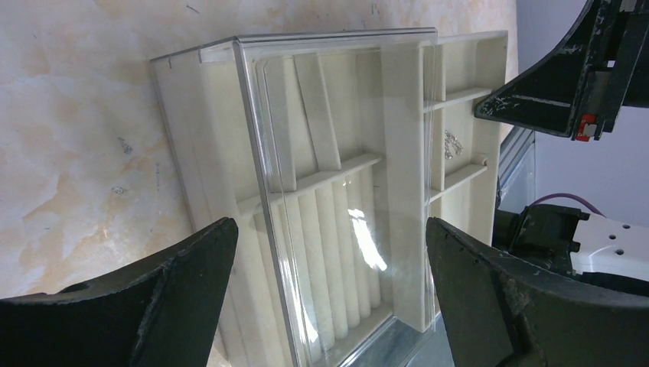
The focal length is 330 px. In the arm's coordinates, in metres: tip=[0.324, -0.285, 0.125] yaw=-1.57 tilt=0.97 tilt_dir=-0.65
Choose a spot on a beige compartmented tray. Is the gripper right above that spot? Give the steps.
Beige compartmented tray: at (325, 208)
Spot straight below the gripper: (223, 191)
Error right in the picture ≈ 0.048 m
Error up in the picture ≈ -0.010 m
Picture right, in the arm's axes = (cos(yaw), sin(yaw)) = (cos(-1.57), sin(-1.57)) = (0.001, -1.000)
Picture up, in the arm's axes = (-sin(yaw), cos(yaw)) = (1.000, 0.001)
Move = error right · picture right + error up · picture up = 0.048 · (0.001, -1.000) + (-0.010) · (1.000, 0.001) = (-0.010, -0.048) m
Target = tip + move = (0.324, -0.285) + (-0.010, -0.048) = (0.314, -0.333) m
Length of the move = √((-0.010)² + (-0.048)²) = 0.049 m
Lined up (within 0.02 m)? 0.049 ≥ 0.02, so no
